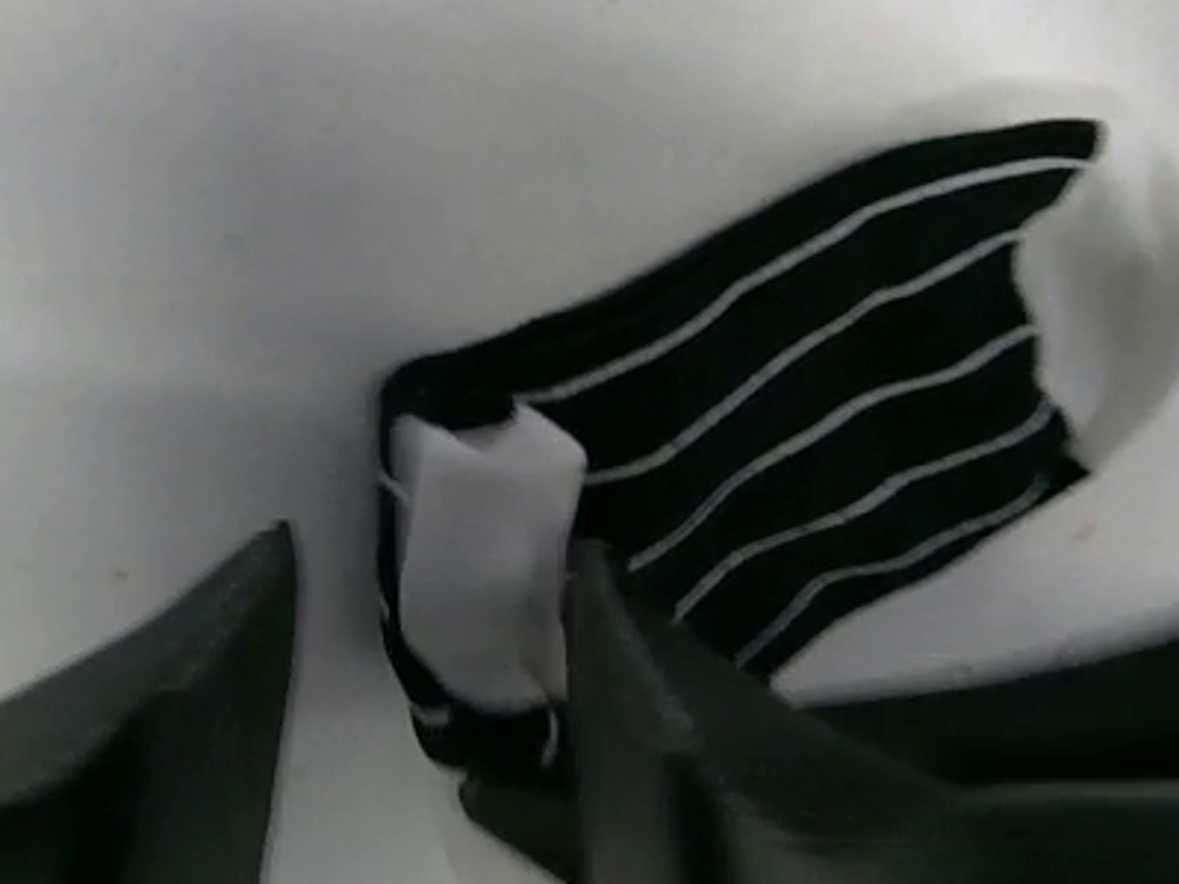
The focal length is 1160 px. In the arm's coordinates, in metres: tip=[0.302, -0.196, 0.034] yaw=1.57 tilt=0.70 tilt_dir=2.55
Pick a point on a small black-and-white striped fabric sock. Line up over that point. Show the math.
Small black-and-white striped fabric sock: pixel (800, 416)
Going straight down, the gripper lands at: (405, 535)
Gap right in the picture ≈ 0.072 m
Gap up in the picture ≈ 0.006 m
Picture right, in the arm's axes = (cos(yaw), sin(yaw)) = (cos(1.57), sin(1.57)) = (0.001, 1.000)
Picture up, in the arm's axes = (-sin(yaw), cos(yaw)) = (-1.000, 0.001)
Move = gap right × picture right + gap up × picture up = 0.072 × (0.001, 1.000) + 0.006 × (-1.000, 0.001) = (-0.006, 0.072) m
Target = tip + move = (0.302, -0.196) + (-0.006, 0.072) = (0.296, -0.124) m
Distance to move = √((-0.006)² + 0.072²) = 0.072 m
Already lined up (within 0.02 m)? 0.072 ≥ 0.02, so no
